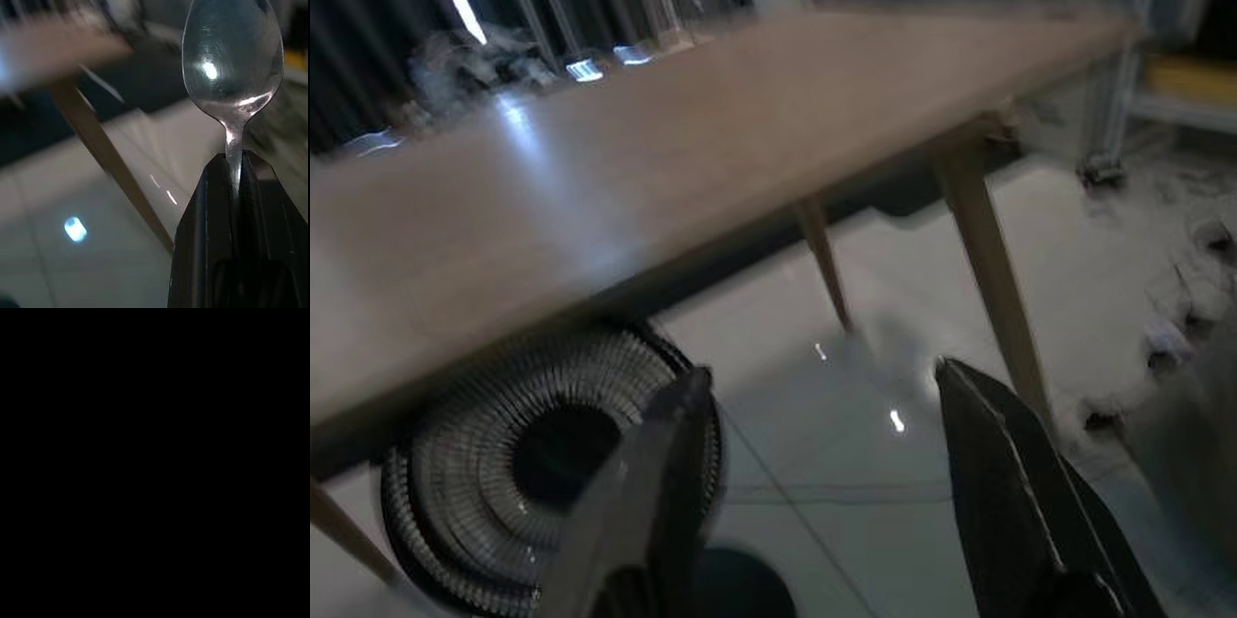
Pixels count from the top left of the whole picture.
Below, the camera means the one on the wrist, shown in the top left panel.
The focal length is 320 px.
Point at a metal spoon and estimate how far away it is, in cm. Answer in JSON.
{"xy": [233, 40], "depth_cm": 12.5}
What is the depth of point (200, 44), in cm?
12.7
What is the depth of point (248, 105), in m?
0.120
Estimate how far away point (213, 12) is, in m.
0.131
